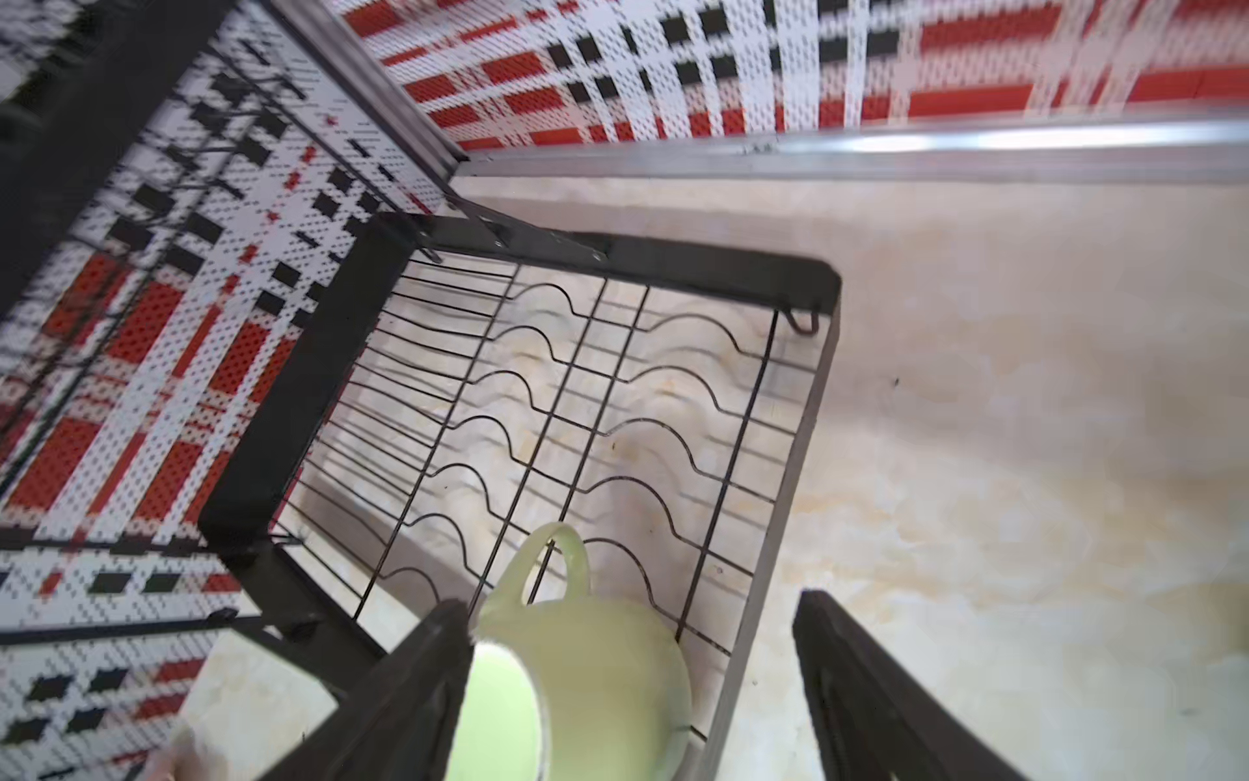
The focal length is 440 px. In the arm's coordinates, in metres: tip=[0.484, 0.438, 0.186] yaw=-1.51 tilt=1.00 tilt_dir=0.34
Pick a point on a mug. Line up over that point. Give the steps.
Mug: at (609, 677)
Going straight down, the gripper lands at: (752, 632)
Offset right in the picture ≈ -0.041 m
Offset up in the picture ≈ -0.014 m
Picture right, in the arm's axes = (cos(yaw), sin(yaw)) = (cos(-1.51), sin(-1.51)) = (0.061, -0.998)
Picture up, in the arm's axes = (-sin(yaw), cos(yaw)) = (0.998, 0.061)
Move = offset right × picture right + offset up × picture up = -0.041 × (0.061, -0.998) + (-0.014) × (0.998, 0.061) = (-0.016, 0.040) m
New position = tip + move = (0.484, 0.438) + (-0.016, 0.040) = (0.468, 0.478) m
Length of the move = √((-0.016)² + 0.040²) = 0.043 m
Lined up already (within 0.02 m)? 0.043 ≥ 0.02, so no
